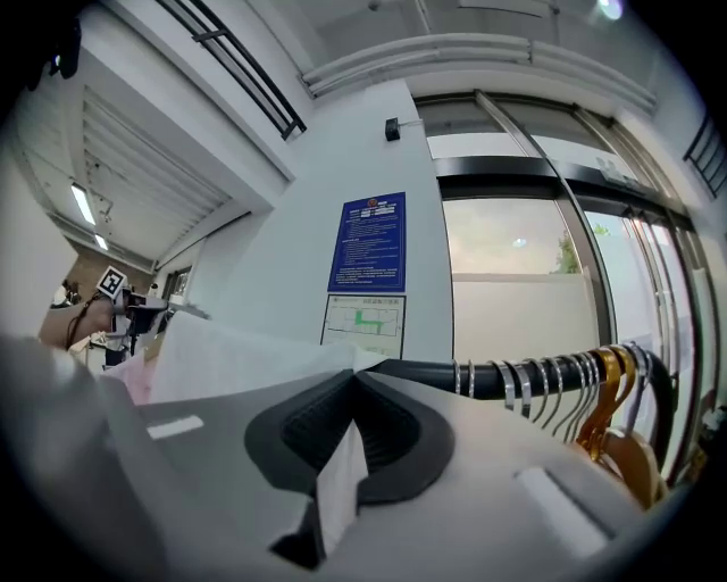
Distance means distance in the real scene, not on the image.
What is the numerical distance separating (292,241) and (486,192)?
48.31 inches

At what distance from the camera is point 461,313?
0.740 m

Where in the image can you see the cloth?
[340, 479]

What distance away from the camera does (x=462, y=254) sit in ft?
2.722

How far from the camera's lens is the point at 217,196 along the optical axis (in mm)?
1265

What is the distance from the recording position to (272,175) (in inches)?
40.47

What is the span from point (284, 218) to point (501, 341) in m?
1.339

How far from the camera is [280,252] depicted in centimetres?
87.5

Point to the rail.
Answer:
(454, 374)

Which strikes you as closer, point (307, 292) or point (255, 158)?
point (307, 292)

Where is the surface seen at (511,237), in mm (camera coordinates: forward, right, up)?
(755, 830, 282)

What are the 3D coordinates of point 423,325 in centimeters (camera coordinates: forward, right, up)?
(50.1, 18.6, -11.5)

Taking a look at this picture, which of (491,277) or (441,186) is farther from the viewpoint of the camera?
(441,186)

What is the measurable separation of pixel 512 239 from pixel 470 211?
29.2cm

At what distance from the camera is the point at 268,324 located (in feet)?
2.454

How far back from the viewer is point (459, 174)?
0.883 m

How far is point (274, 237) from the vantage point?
3.126ft

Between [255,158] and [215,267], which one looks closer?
[255,158]

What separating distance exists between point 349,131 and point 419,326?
150.9cm
